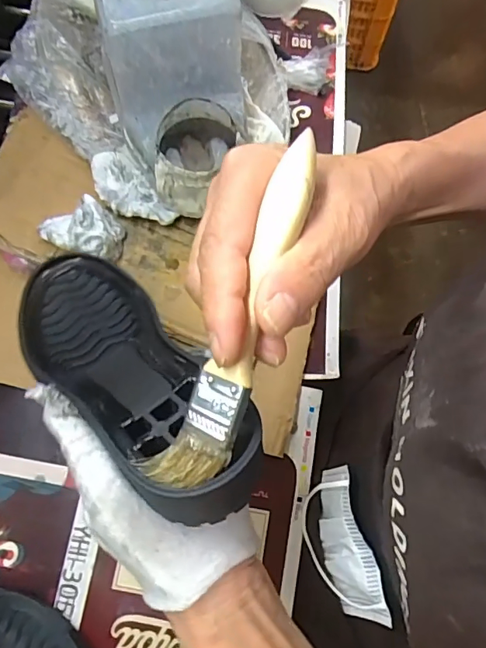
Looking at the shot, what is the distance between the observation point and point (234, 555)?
8.62 inches

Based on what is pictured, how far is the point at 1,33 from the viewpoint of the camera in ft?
1.82

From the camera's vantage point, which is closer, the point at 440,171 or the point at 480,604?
the point at 480,604

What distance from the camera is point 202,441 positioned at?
7.16 inches

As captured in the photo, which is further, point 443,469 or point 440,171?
point 440,171

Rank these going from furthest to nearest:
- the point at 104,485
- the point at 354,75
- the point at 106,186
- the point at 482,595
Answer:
1. the point at 354,75
2. the point at 106,186
3. the point at 104,485
4. the point at 482,595

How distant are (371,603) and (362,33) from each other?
1521mm

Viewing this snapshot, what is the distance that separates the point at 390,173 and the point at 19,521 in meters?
0.35

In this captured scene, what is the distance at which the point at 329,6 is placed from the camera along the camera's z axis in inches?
21.01

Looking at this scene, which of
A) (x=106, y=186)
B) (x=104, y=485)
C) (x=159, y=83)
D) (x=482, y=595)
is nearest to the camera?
(x=482, y=595)

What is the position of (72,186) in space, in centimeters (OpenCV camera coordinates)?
(-15.3, -12.4, 43.1)

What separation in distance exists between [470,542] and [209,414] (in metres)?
0.10

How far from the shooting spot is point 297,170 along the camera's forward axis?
178 millimetres

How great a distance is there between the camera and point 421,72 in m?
1.50

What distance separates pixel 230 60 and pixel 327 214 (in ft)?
0.83

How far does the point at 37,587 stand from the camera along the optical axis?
350mm

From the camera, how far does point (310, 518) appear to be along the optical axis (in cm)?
34.5

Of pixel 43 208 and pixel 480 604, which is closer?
pixel 480 604

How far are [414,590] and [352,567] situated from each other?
112 mm

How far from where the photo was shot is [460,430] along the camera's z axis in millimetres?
172

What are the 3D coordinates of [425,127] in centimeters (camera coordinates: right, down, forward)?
(55.6, -59.8, 146.1)

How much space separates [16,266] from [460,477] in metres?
0.36

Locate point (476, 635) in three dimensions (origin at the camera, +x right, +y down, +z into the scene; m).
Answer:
(0.082, 0.109, 0.169)
